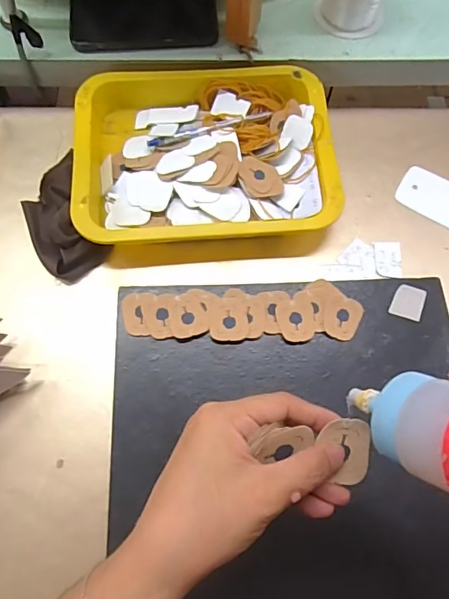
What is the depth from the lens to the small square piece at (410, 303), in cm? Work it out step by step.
Opposite edges: (392, 297), (423, 307)
Physical span across the line of sight ~ 3.0 cm
Span in pixels = sqrt((423 - 392)**2 + (307 - 297)**2) = 33 px
Focal length ~ 460 px
Depth = focal length * physical span / span in pixels = 460 * 3.0 / 33 = 41.8 cm
